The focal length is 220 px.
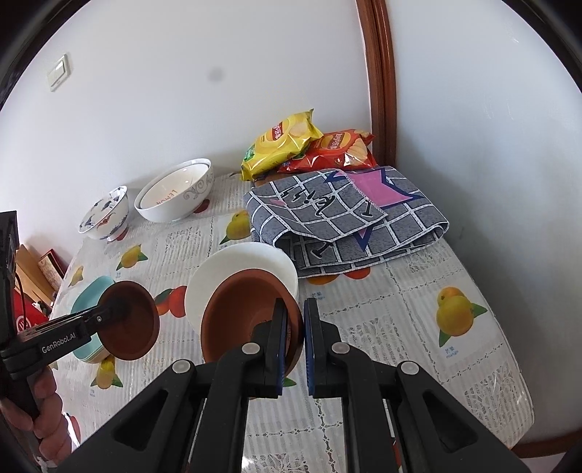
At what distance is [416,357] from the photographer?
0.189 m

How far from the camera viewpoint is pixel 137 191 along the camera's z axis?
515 mm

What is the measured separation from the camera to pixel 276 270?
24.2cm

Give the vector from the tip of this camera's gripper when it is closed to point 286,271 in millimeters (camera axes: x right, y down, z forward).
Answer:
(-11, -12, 101)

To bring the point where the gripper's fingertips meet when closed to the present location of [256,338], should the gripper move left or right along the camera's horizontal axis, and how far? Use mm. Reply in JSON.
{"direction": "left", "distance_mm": 17}

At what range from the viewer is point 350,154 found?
37.1cm

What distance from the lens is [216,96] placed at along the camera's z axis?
0.417 meters

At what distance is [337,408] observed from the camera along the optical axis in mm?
172

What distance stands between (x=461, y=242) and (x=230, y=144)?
0.586 metres

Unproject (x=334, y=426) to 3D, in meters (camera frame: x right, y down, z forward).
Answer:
(0.036, 0.167, 0.159)

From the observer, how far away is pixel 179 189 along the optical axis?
0.492 metres

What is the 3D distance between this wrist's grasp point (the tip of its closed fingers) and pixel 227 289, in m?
0.046

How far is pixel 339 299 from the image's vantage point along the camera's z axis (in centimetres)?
25.5

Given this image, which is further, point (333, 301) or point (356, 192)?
point (356, 192)

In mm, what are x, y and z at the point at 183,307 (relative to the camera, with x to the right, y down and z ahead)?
(-158, 83, 279)

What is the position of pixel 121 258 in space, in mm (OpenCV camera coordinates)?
(-371, 22, 372)

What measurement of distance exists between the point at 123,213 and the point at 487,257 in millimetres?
802

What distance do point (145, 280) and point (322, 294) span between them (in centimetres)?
30.0

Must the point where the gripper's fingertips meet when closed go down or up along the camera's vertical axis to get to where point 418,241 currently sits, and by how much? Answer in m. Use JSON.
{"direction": "up", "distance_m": 0.046}

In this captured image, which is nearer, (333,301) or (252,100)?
(333,301)

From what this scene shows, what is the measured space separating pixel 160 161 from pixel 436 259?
0.642 meters

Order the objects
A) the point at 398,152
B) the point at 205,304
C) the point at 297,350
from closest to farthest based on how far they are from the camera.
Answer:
1. the point at 297,350
2. the point at 205,304
3. the point at 398,152

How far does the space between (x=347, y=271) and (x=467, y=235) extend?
30.2cm

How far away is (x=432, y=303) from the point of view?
0.738 feet

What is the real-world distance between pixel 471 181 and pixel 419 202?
0.164 meters

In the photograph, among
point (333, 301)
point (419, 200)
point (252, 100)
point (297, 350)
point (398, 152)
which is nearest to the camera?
point (297, 350)

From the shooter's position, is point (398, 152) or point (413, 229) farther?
point (398, 152)
